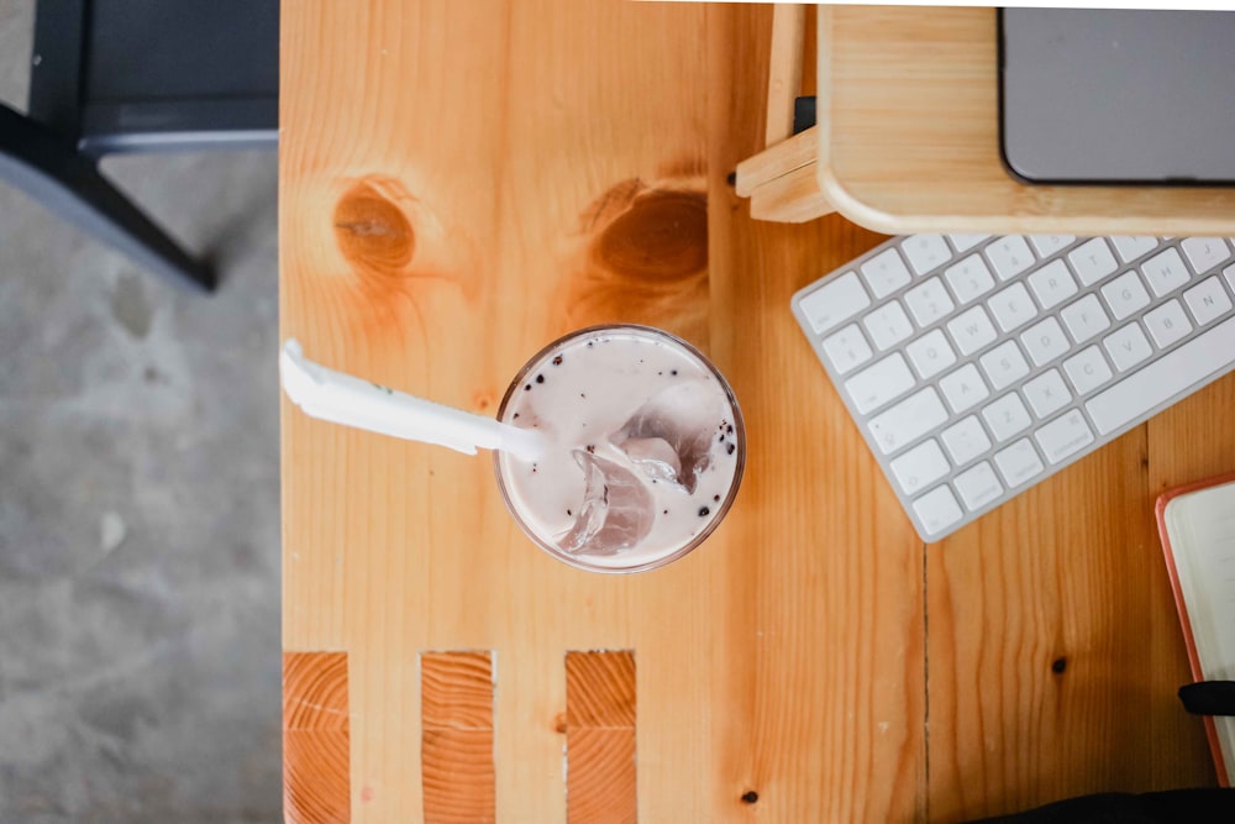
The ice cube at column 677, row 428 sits 49.2 cm from the camera.
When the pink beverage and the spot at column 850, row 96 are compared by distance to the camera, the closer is the spot at column 850, row 96.
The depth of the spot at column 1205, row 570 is 51.5 cm.
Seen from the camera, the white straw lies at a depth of 38.1 cm.
